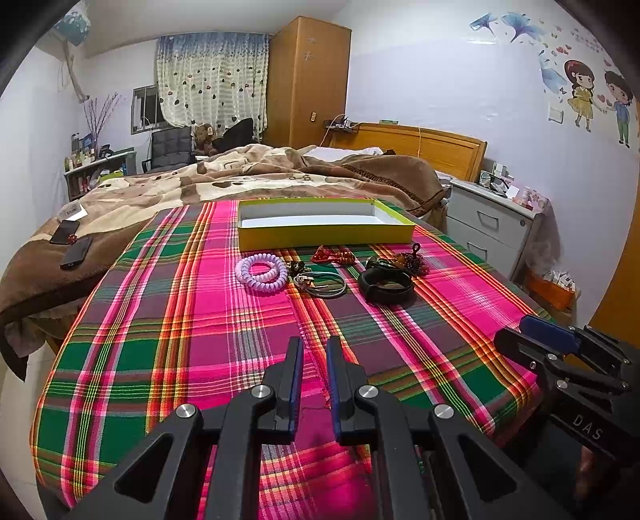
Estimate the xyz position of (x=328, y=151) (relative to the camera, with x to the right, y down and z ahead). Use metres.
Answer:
(0.085, -0.994, 1.719)

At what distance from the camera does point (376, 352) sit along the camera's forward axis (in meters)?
0.192

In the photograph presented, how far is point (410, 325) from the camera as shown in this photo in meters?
0.224

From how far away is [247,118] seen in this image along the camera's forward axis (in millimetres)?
2226

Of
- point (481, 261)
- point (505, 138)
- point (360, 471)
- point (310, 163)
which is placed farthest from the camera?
point (310, 163)

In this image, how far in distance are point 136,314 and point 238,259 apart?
147 millimetres

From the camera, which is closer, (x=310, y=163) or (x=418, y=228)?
(x=418, y=228)

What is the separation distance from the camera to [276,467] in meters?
0.109

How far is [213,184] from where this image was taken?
869 mm

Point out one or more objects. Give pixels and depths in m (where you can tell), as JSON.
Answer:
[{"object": "purple coil band", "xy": [262, 273]}, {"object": "black wristband", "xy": [385, 285]}, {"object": "shallow yellow-green box", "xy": [326, 230], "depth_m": 0.341}, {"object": "plaid cloth", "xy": [199, 340], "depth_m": 0.185}, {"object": "brown blanket", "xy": [239, 176]}]

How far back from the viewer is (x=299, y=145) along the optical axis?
198.8cm

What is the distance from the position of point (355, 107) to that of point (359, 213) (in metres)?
1.990

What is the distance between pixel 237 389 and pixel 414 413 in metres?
0.124

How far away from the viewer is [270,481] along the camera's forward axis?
3.95 inches

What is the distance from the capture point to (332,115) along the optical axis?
6.381 ft

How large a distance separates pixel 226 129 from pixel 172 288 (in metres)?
2.748

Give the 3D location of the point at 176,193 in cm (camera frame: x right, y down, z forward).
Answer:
(-52.8, -32.6, 77.3)

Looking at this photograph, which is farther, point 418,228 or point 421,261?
point 418,228
